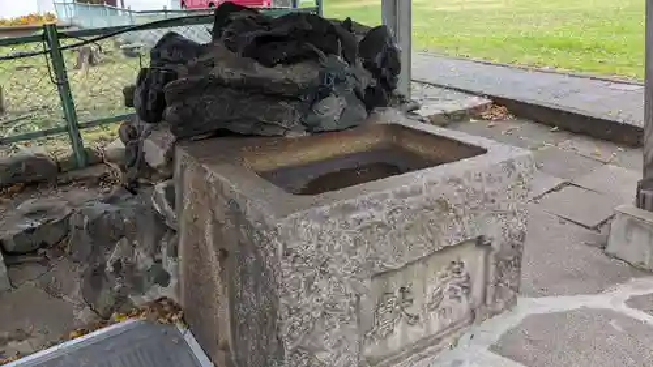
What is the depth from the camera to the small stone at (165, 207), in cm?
231.8
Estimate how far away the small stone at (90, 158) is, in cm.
390.4
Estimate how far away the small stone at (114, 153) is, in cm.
362.5
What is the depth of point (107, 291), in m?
2.553
